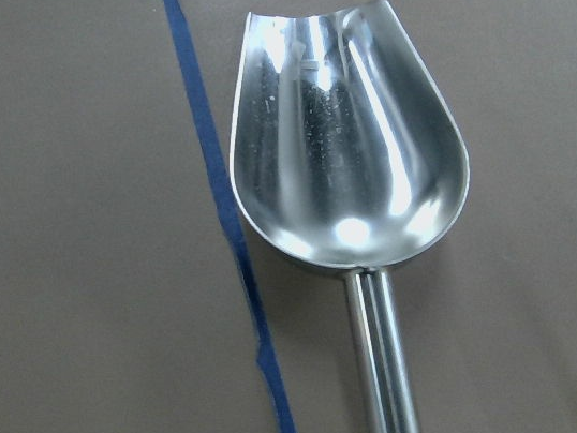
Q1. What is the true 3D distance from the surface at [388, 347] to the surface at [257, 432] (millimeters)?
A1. around 71 mm

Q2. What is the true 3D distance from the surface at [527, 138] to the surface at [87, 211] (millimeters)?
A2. around 226 mm

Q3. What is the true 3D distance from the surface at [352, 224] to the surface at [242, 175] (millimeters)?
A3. around 55 mm

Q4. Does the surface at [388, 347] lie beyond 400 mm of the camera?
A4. no

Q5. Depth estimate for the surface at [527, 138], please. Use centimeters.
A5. around 26 cm

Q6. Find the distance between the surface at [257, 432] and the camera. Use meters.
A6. around 0.23 m

